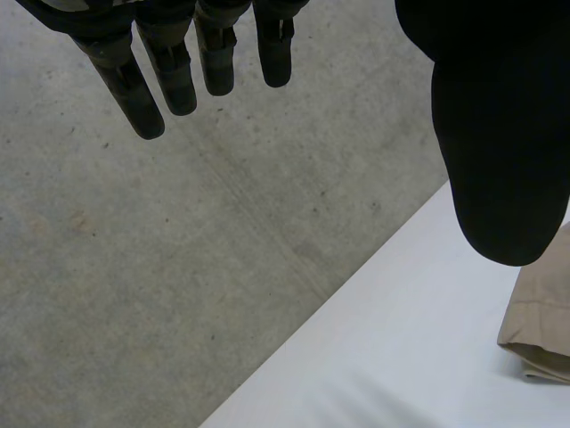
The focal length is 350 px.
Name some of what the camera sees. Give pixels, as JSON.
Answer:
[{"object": "shorts", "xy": [543, 312]}]

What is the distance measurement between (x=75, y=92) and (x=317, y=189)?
48.1 centimetres

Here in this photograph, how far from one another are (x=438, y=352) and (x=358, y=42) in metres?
0.69

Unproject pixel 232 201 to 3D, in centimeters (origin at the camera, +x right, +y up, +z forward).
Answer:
(-10.1, 2.9, 67.1)

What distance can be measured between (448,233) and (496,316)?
247 mm

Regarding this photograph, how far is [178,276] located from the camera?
629 mm

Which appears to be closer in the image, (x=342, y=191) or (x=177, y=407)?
(x=177, y=407)

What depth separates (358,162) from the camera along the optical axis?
752 millimetres

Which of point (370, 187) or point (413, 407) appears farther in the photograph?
point (370, 187)

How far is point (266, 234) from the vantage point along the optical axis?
68.2 cm

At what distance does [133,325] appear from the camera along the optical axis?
601mm

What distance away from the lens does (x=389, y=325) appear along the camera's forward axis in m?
0.45

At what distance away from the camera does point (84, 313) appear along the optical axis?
583 mm

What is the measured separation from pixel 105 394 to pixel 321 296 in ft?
1.36

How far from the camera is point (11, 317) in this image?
21.88 inches

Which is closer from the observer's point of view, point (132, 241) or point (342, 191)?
point (132, 241)

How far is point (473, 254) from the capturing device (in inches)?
17.95

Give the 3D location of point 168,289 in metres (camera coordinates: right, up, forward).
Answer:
(-0.209, -0.129, 0.622)
